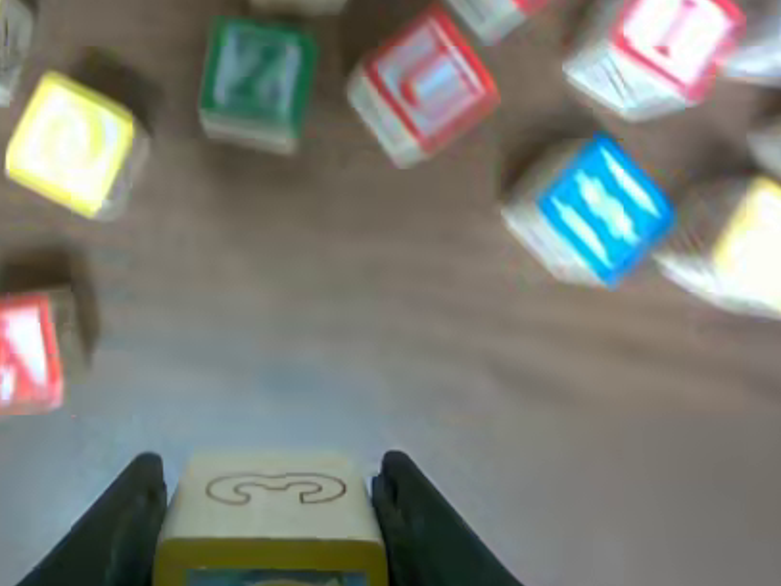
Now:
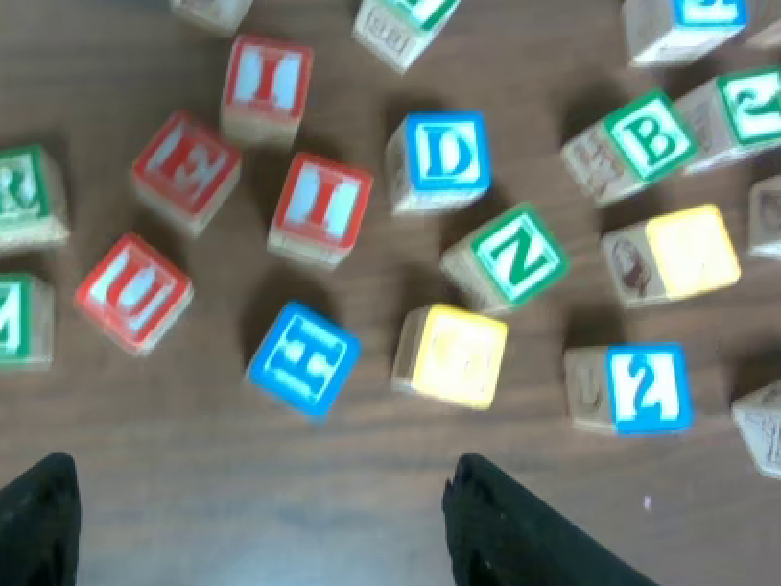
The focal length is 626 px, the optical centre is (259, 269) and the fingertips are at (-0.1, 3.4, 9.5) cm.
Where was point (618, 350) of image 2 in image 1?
out of view
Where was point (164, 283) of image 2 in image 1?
[471, 79]
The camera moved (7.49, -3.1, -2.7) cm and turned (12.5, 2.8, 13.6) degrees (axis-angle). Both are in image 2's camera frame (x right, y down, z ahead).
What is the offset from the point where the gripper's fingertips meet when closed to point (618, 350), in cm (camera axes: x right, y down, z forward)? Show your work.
Same point in image 1: out of view, so can't triangulate
Depth ≈ 22.3 cm
Right of the camera = (x − centre x) × depth / focal length = (618 − 259) × 22.3 / 626 = 12.8 cm
Down from the camera = (y − centre y) × depth / focal length = (350 − 269) × 22.3 / 626 = 2.9 cm
Offset = (right, down, depth) − fingertips = (12.8, 2.9, 22.3) − (-0.1, 3.4, 9.5) = (12.9, -0.5, 12.8) cm
If I closed now, would that point be between the fingertips? no
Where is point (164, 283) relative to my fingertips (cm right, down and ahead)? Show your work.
Same point in image 1: (471, 79)
Lens distortion: small
With the camera's turn undone = (471, 79) rotated by (-12.5, -2.8, -13.6) degrees = (397, 184)
Shift in x = 397 − 164 = 233 px
Pixels from centre = 397 − 259 = 138 px
Depth = (focal length × move right − pixels from centre × move ahead) / shift = (626 × 7.49 − 138 × (-2.7)) / 233 = (4688.74 − (-372.6)) / 233 = 5061.34 / 233 = 21.7 cm
Right of the camera = (x − centre x) × depth / focal length = (164 − 259) × 21.7 / 626 = -3.3 cm
Down from the camera = (y − centre y) × depth / focal length = (283 − 269) × 21.7 / 626 = 0.5 cm
Offset = (right, down, depth) − fingertips = (-3.3, 0.5, 21.7) − (-0.1, 3.4, 9.5) = (-3.2, -2.9, 12.2) cm
If I closed now, would that point be between the fingertips? no
